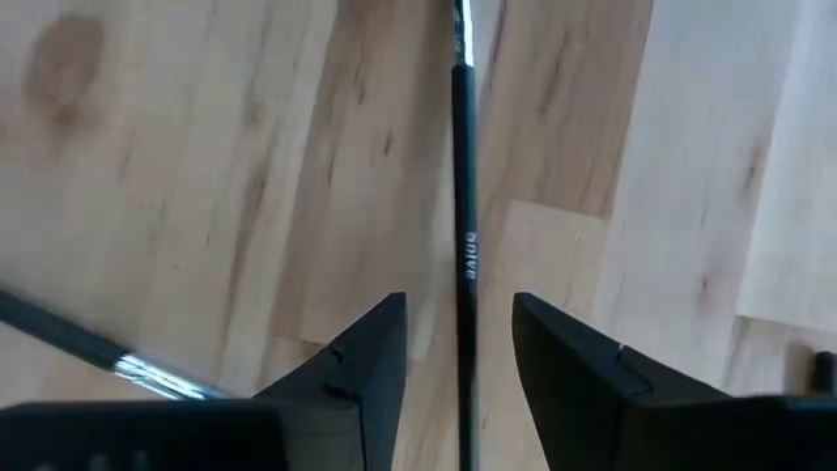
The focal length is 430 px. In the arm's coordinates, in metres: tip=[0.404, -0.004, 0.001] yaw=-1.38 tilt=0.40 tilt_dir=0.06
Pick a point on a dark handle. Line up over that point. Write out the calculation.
Dark handle: at (463, 196)
Where the gripper would land: (463, 305)
Gap right in the picture ≈ 0.000 m
Gap up in the picture ≈ 0.030 m
Picture right, in the arm's axes = (cos(yaw), sin(yaw)) = (cos(-1.38), sin(-1.38)) = (0.190, -0.982)
Picture up, in the arm's axes = (-sin(yaw), cos(yaw)) = (0.982, 0.190)
Move = gap right × picture right + gap up × picture up = 0.000 × (0.190, -0.982) + 0.030 × (0.982, 0.190) = (0.029, 0.006) m
Target = tip + move = (0.404, -0.004) + (0.029, 0.006) = (0.433, 0.002) m
Length of the move = √(0.029² + 0.006²) = 0.030 m
Already lined up (within 0.02 m)? 0.030 ≥ 0.02, so no
